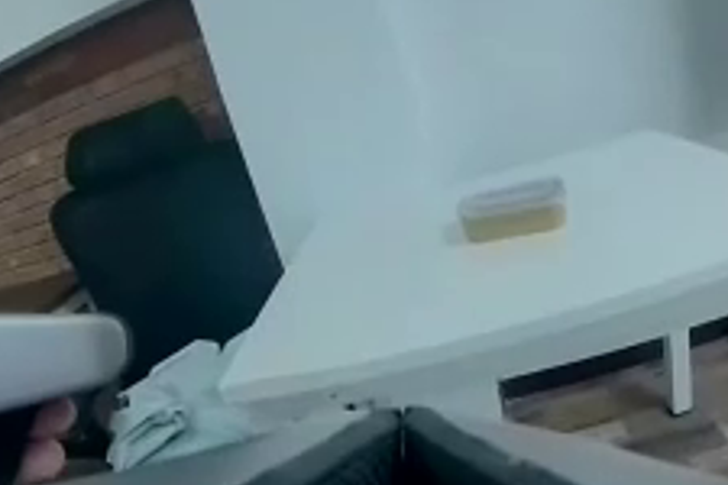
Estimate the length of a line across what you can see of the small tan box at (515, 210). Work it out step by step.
True span ≈ 14.5 cm
Edge pixels: (461, 221), (563, 201)
Span in the image = √((563 - 461)² + (221 - 201)²) = 104 px
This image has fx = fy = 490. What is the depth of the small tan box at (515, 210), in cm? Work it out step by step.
Distance = focal length · true span / span in the image = 490 · 14.5 / 104 = 68.3 cm
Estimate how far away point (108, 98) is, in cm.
123.5
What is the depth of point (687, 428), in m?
1.01
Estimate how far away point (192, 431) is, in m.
0.85
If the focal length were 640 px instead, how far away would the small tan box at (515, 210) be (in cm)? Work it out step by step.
Distance = focal length · true span / span in the image = 640 · 14.5 / 104 = 89.2 cm
